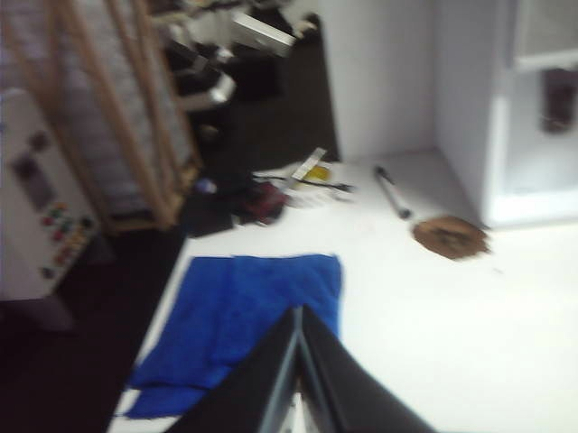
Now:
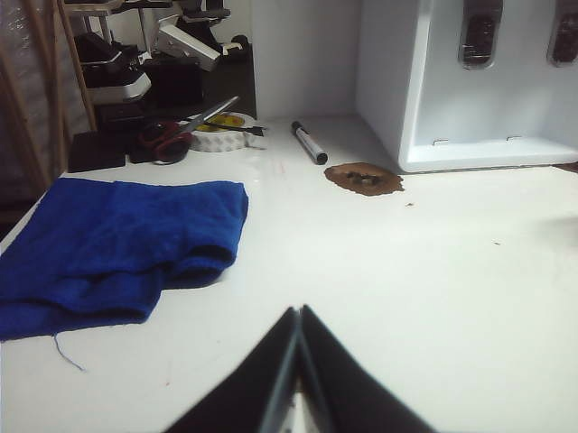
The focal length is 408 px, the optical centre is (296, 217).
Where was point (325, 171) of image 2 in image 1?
[411, 228]
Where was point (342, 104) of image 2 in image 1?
[424, 139]
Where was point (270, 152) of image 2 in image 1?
[357, 206]
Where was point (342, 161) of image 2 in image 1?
[427, 214]
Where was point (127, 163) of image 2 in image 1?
[236, 225]
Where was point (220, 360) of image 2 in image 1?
out of view
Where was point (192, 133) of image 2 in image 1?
[288, 193]
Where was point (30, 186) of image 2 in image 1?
[143, 199]
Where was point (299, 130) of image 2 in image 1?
[384, 179]
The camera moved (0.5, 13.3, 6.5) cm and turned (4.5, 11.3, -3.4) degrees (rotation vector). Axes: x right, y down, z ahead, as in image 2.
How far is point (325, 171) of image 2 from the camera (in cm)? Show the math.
In image 1: (411, 228)
Lens distortion: small
With the camera's turn undone = (411, 228) rotated by (-4.5, -11.3, 3.4) degrees = (326, 264)
Shift in y = 264 − 171 = 93 px
Pixels from centre = 264 − 217 = 47 px
Depth = (focal length × move down − pixels from centre × move ahead) / shift = (408 × 13.3 − 47 × 6.5) / 93 = (5426.4 − 305.5) / 93 = 5120.9 / 93 = 55.1 cm
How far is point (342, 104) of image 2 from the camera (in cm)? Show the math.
In image 1: (424, 139)
Lens distortion: small
With the camera's turn undone = (424, 139) rotated by (-4.5, -11.3, 3.4) degrees = (342, 179)
Shift in y = 179 − 104 = 75 px
Pixels from centre = 179 − 217 = -38 px
Depth = (focal length × move down − pixels from centre × move ahead) / shift = (408 × 13.3 − (-38) × 6.5) / 75 = (5426.4 − (-247)) / 75 = 5673.4 / 75 = 75.6 cm
